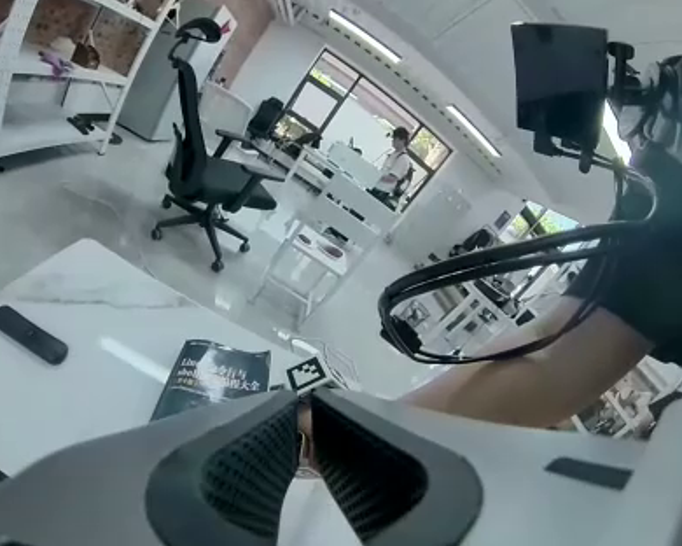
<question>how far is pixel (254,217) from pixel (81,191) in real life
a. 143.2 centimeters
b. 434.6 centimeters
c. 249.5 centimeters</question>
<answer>a</answer>
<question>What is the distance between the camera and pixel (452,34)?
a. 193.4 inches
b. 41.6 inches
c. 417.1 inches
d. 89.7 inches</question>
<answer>d</answer>
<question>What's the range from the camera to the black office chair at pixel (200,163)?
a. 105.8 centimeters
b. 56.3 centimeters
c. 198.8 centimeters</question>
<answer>a</answer>
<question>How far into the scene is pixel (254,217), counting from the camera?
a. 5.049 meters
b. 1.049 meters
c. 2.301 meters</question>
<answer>c</answer>
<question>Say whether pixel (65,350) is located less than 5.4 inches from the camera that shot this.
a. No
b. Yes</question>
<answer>a</answer>
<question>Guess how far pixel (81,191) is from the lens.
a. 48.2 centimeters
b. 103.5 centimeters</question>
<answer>b</answer>
